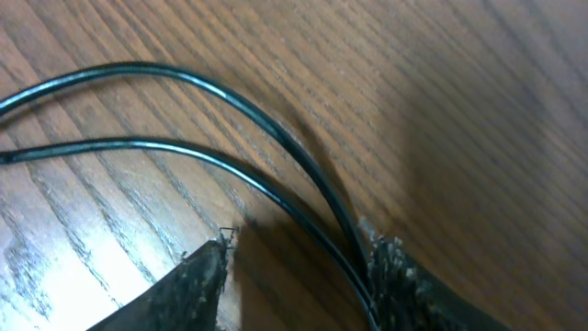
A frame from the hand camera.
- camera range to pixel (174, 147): 11.4 centimetres.
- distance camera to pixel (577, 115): 12.9 centimetres.
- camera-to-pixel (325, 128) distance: 12.0 centimetres.
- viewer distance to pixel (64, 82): 11.3 centimetres.
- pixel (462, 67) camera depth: 12.9 centimetres.
